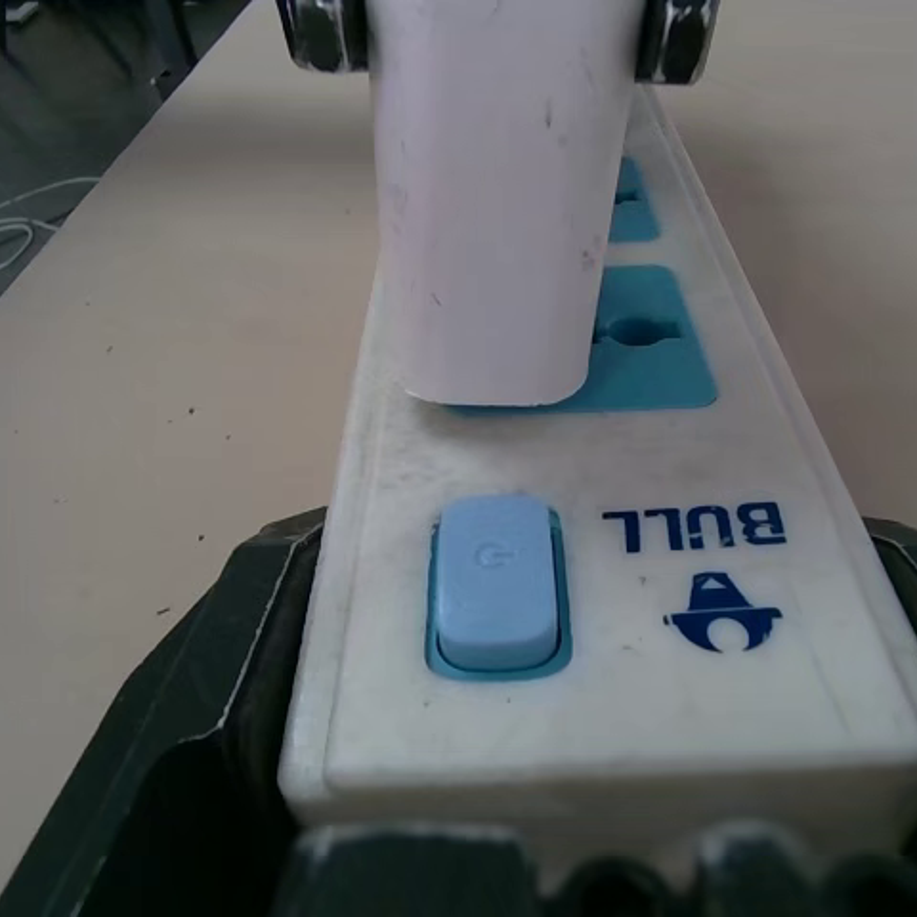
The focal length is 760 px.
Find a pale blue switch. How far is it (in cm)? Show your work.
Location: (493, 583)
Edge pixels: (428, 585), (560, 585)
Span in the image = 560 - 428 = 132 px
True span ≈ 1.2 cm
Depth = focal length × true span / span in the image = 760 × 1.2 / 132 = 6.9 cm
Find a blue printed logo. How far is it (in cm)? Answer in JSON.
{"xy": [709, 526], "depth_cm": 7.6}
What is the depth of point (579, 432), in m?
0.086
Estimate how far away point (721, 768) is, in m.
0.060
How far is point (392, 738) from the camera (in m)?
0.061
